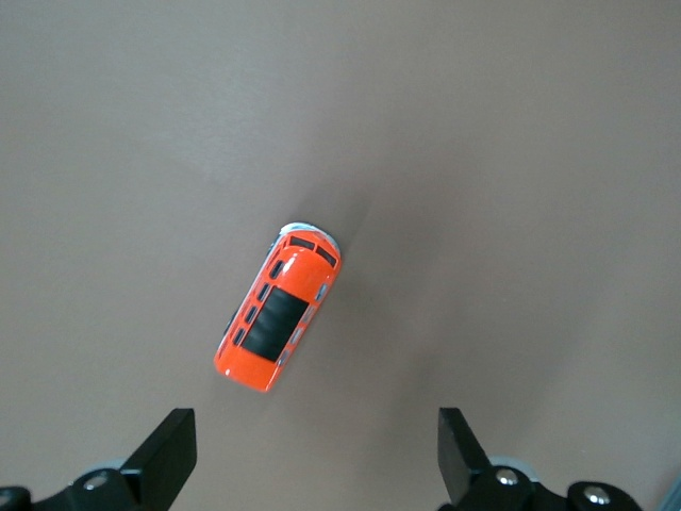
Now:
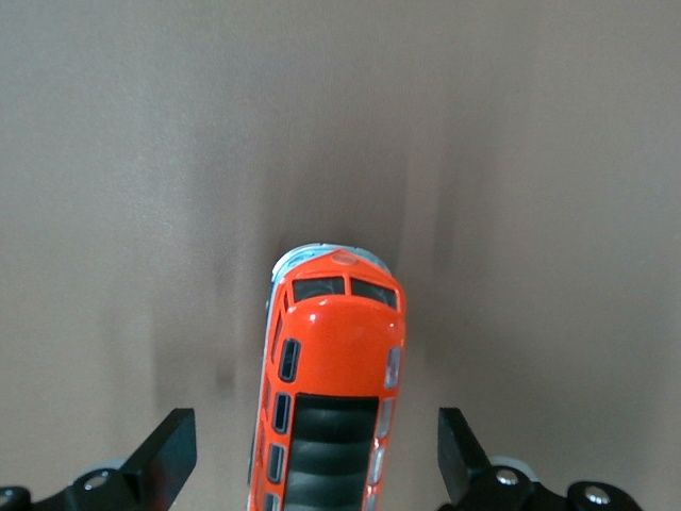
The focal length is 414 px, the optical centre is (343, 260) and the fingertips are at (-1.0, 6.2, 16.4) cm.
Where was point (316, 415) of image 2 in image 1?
[279, 298]
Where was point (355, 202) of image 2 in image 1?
[337, 211]
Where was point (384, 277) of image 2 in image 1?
[334, 252]
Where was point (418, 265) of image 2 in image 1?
[357, 256]
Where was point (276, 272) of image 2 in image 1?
[283, 230]
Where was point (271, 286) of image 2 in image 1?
[278, 235]
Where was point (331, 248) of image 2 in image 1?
[315, 229]
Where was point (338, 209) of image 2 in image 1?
[326, 211]
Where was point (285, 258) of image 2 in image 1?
[290, 225]
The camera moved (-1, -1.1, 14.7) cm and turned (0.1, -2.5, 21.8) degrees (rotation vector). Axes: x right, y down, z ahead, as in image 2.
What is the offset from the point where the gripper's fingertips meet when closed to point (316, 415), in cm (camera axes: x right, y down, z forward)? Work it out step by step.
In image 1: (279, 298)
Lens distortion: small
With the camera's turn undone = (279, 298) rotated by (-0.1, 2.5, -21.8) degrees = (316, 316)
Shift in y = 316 - 415 = -99 px
Pixels from centre = 316 - 260 = 56 px
Depth = (focal length × move down - pixels from centre × move ahead) / shift = (414 × (-1.1) - 56 × 14.7) / (-99) = (-455.4 - 823.2) / (-99) = -1278.6 / (-99) = 12.9 cm
Right of the camera = (x - centre x) × depth / focal length = (316 - 343) × 12.9 / 414 = -0.8 cm
Down from the camera = (y - centre y) × depth / focal length = (415 - 260) × 12.9 / 414 = 4.8 cm
From the fingertips = (right, down, depth) - fingertips = (-0.8, 4.8, 12.9) - (-1.0, 6.2, 16.4) = (0.2, -1.4, -3.5) cm
Is that point where the fingertips would close? maybe
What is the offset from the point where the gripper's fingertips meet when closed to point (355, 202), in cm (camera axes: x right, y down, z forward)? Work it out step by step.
In image 1: (337, 211)
Lens distortion: small
With the camera's turn undone = (337, 211) rotated by (-0.1, 2.5, -21.8) degrees = (337, 214)
Shift in x = 337 - 355 = -18 px
Pixels from centre = 337 - 343 = -6 px
Depth = (focal length × move right - pixels from centre × move ahead) / shift = (414 × (-1) - (-6) × 14.7) / (-18) = (-414 - (-88.2)) / (-18) = -325.8 / (-18) = 18.1 cm
Right of the camera = (x - centre x) × depth / focal length = (355 - 343) × 18.1 / 414 = 0.5 cm
Down from the camera = (y - centre y) × depth / focal length = (202 - 260) × 18.1 / 414 = -2.5 cm
From the fingertips = (right, down, depth) - fingertips = (0.5, -2.5, 18.1) - (-1.0, 6.2, 16.4) = (1.5, -8.7, 1.7) cm
Is that point where the fingertips would close? no
